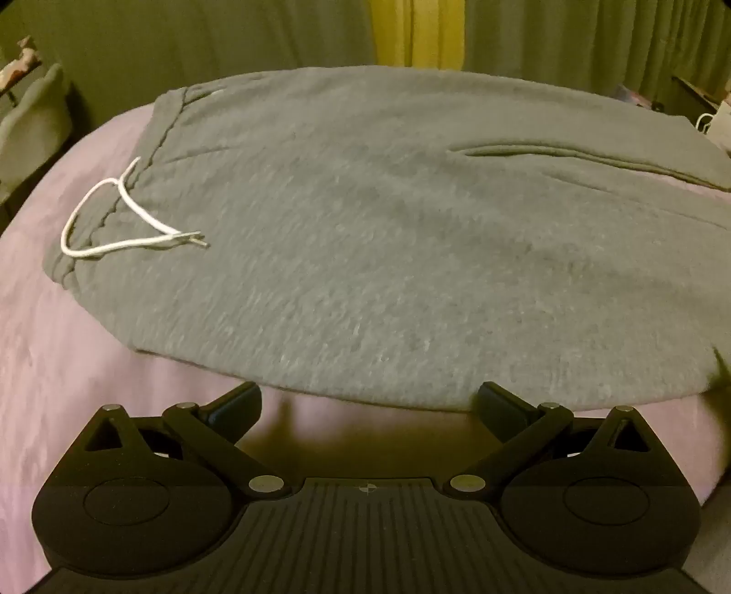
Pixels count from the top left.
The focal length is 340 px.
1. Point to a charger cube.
The camera can't see the charger cube from here.
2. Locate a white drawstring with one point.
(119, 224)
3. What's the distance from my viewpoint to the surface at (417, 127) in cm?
27.8cm
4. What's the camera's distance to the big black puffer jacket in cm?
I don't see a big black puffer jacket.
